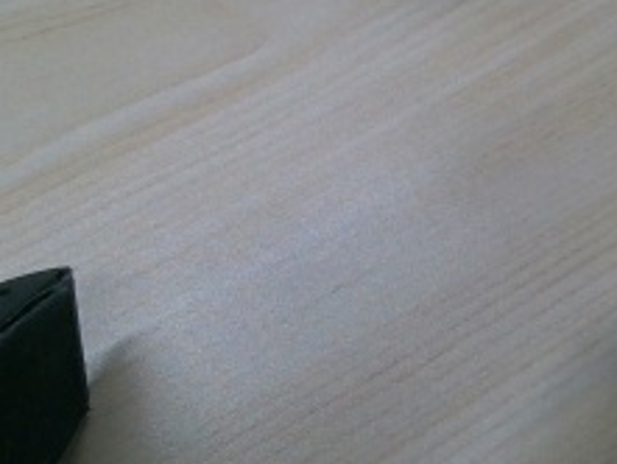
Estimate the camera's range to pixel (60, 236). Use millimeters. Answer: 118 millimeters
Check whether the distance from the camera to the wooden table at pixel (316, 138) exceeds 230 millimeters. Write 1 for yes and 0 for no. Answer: 0
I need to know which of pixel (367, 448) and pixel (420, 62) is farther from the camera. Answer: pixel (420, 62)
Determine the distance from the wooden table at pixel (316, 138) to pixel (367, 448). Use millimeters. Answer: 63 millimeters
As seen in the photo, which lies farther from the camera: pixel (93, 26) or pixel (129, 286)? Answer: pixel (93, 26)
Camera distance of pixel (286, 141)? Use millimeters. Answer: 127 millimeters
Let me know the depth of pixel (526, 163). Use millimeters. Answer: 124 millimeters
